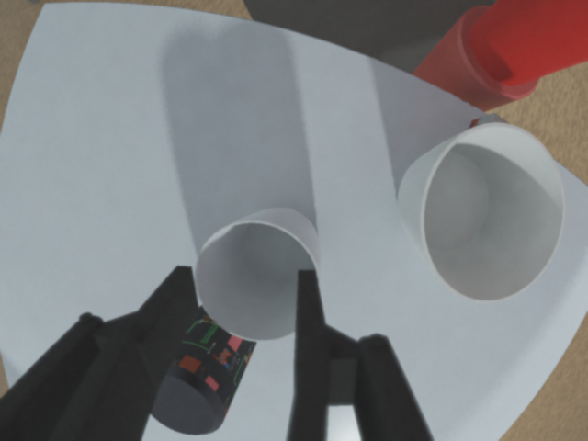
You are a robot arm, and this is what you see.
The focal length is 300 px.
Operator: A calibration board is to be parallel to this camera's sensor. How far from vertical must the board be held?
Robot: approx. 79°
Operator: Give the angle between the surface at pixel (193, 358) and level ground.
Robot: approx. 90°
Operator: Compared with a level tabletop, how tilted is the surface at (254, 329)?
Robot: approx. 90°
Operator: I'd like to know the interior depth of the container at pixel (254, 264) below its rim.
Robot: approx. 3.5 in
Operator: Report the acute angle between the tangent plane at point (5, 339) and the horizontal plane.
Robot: approx. 0°
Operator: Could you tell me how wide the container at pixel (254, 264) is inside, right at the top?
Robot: approx. 2.6 in
